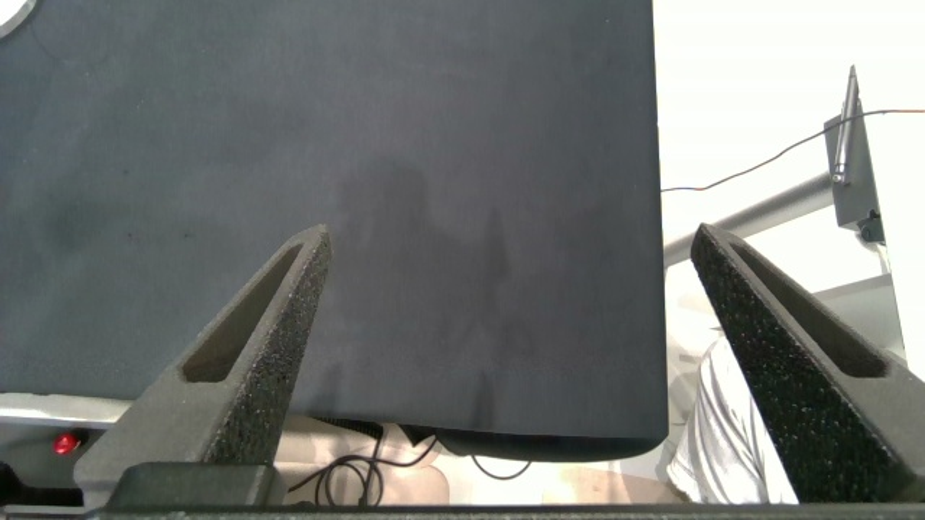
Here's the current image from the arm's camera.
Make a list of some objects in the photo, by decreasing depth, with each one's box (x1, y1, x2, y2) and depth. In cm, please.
black cable: [288, 438, 436, 506]; 97.7 cm
grey metal bracket: [824, 116, 885, 243]; 59.0 cm

